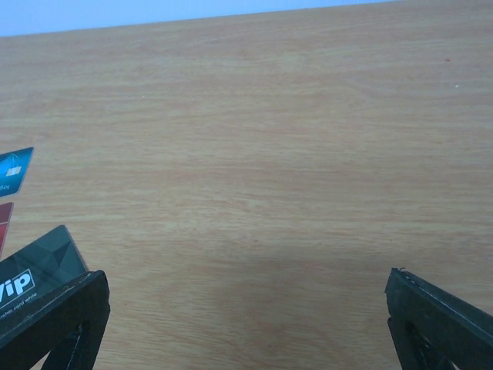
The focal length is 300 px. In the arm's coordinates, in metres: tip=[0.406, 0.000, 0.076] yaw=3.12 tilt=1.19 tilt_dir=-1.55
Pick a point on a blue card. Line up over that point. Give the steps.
Blue card: at (14, 162)
Where the gripper would land: (260, 345)
Error right in the image ≈ -0.202 m
Error up in the image ≈ 0.143 m
Image right, in the arm's axes = (cos(yaw), sin(yaw)) = (cos(3.12), sin(3.12)) = (-1.000, 0.022)
Image up, in the arm's axes = (-sin(yaw), cos(yaw)) = (-0.022, -1.000)
Move = error right · image right + error up · image up = -0.202 · (-1.000, 0.022) + 0.143 · (-0.022, -1.000) = (0.199, -0.147) m
Target = tip + move = (0.406, 0.000) + (0.199, -0.147) = (0.605, -0.147) m
Length of the move = √(0.199² + (-0.147)²) = 0.247 m
Lined up before the move (within 0.02 m)? 0.247 ≥ 0.02, so no
